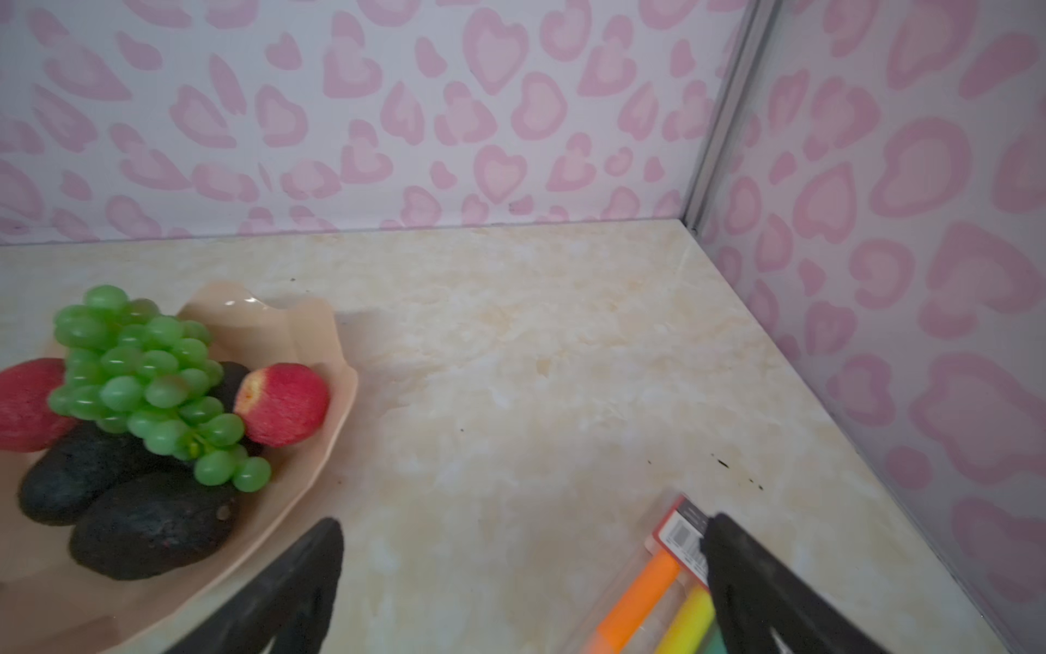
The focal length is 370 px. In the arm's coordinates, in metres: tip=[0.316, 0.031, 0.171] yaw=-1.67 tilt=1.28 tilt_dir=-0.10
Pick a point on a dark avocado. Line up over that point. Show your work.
Dark avocado: pixel (161, 521)
Where the gripper would land: (517, 646)
Gap right in the image ~ -0.191 m
Gap up in the image ~ 0.044 m
Image right, in the arm's axes = (cos(yaw), sin(yaw)) = (cos(-1.67), sin(-1.67)) = (-0.099, -0.995)
Image up, in the arm's axes = (-sin(yaw), cos(yaw)) = (0.995, -0.099)
Move = gap right * image right + gap up * image up = -0.191 * (-0.099, -0.995) + 0.044 * (0.995, -0.099) = (0.063, 0.186) m
Target = tip + move = (0.316, 0.031) + (0.063, 0.186) = (0.379, 0.217) m
Distance to move = sqrt(0.063**2 + 0.186**2) = 0.196 m
Lined up to begin with (within 0.02 m)? 0.196 >= 0.02, so no
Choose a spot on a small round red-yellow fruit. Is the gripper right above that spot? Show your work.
Small round red-yellow fruit: pixel (281, 396)
Where the gripper would land: (517, 646)
Gap right in the image ~ -0.153 m
Gap up in the image ~ 0.112 m
Image right, in the arm's axes = (cos(yaw), sin(yaw)) = (cos(-1.67), sin(-1.67)) = (-0.099, -0.995)
Image up, in the arm's axes = (-sin(yaw), cos(yaw)) = (0.995, -0.099)
Move = gap right * image right + gap up * image up = -0.153 * (-0.099, -0.995) + 0.112 * (0.995, -0.099) = (0.127, 0.141) m
Target = tip + move = (0.316, 0.031) + (0.127, 0.141) = (0.443, 0.172) m
Distance to move = sqrt(0.127**2 + 0.141**2) = 0.190 m
Lined up (within 0.02 m)? 0.190 >= 0.02, so no
